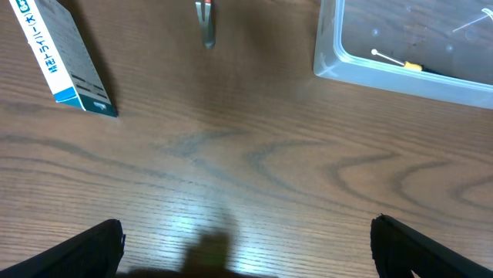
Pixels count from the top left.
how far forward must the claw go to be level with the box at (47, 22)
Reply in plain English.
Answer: Still 20.2 cm.
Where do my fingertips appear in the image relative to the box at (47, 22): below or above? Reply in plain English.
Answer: The fingertips appear below the box at (47, 22) in the image.
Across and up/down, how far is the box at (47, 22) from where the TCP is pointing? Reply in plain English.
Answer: Roughly 20.0 cm left and 6.8 cm up.
